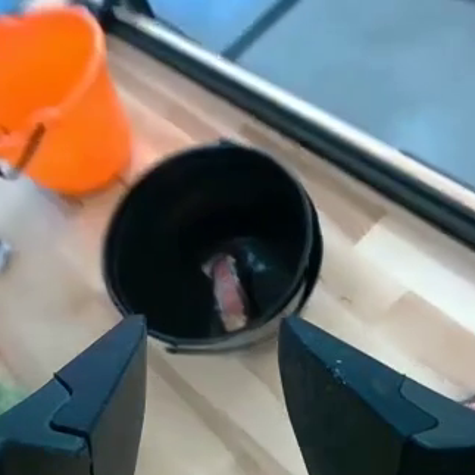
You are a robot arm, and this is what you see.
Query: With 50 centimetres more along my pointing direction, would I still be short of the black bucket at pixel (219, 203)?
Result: No
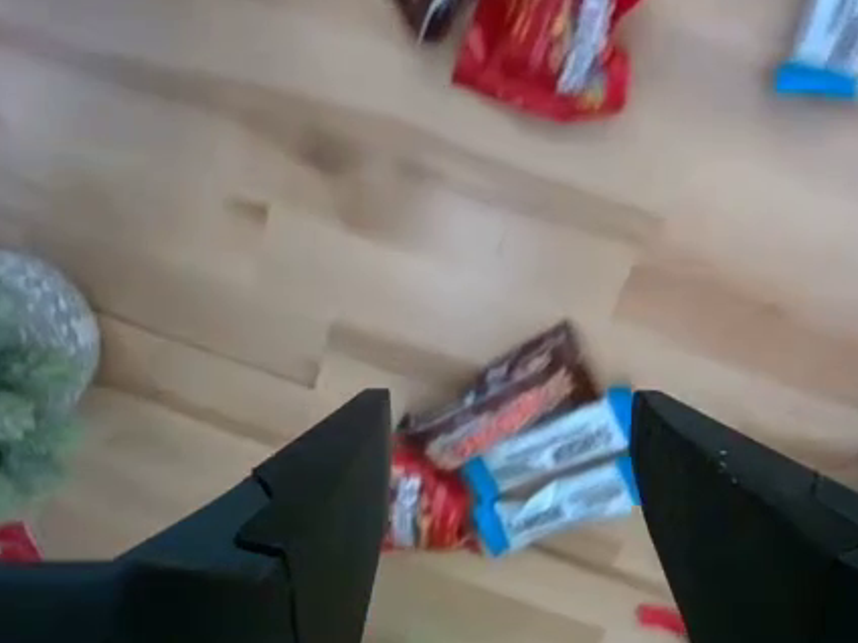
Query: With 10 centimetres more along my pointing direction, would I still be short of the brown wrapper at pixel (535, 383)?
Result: Yes
